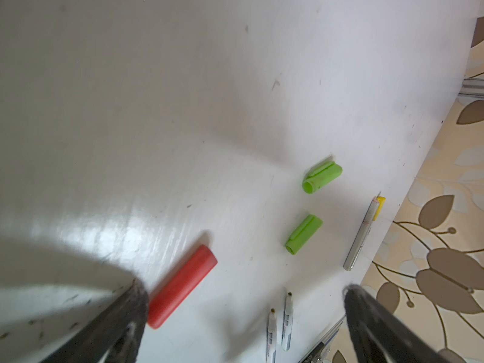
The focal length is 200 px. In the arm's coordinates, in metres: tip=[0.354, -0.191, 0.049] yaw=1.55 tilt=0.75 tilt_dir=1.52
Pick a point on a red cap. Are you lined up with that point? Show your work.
Red cap: pixel (182, 286)
Going straight down, the gripper lands at: (212, 259)
Error right in the picture ≈ -0.019 m
Error up in the picture ≈ -0.006 m
Picture right, in the arm's axes = (cos(yaw), sin(yaw)) = (cos(1.55), sin(1.55)) = (0.021, 1.000)
Picture up, in the arm's axes = (-sin(yaw), cos(yaw)) = (-1.000, 0.021)
Move = error right · picture right + error up · picture up = -0.019 · (0.021, 1.000) + (-0.006) · (-1.000, 0.021) = (0.006, -0.019) m
Target = tip + move = (0.354, -0.191) + (0.006, -0.019) = (0.360, -0.210) m
Distance to move = √(0.006² + (-0.019)²) = 0.01992 m
Lined up (within 0.02 m)? 0.01992 < 0.02, so yes
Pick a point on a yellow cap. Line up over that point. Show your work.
Yellow cap: pixel (379, 207)
Going straight down, the gripper lands at: (212, 259)
Error right in the picture ≈ 0.309 m
Error up in the picture ≈ -0.106 m (as if seen from straight overhead; perspective puts the point's pixel above the landing spot)
Picture right, in the arm's axes = (cos(yaw), sin(yaw)) = (cos(1.55), sin(1.55)) = (0.021, 1.000)
Picture up, in the arm's axes = (-sin(yaw), cos(yaw)) = (-1.000, 0.021)
Move = error right · picture right + error up · picture up = 0.309 · (0.021, 1.000) + (-0.106) · (-1.000, 0.021) = (0.112, 0.307) m
Target = tip + move = (0.354, -0.191) + (0.112, 0.307) = (0.466, 0.116) m
Distance to move = √(0.112² + 0.307²) = 0.327 m
Lined up already (within 0.02 m)? 0.327 ≥ 0.02, so no
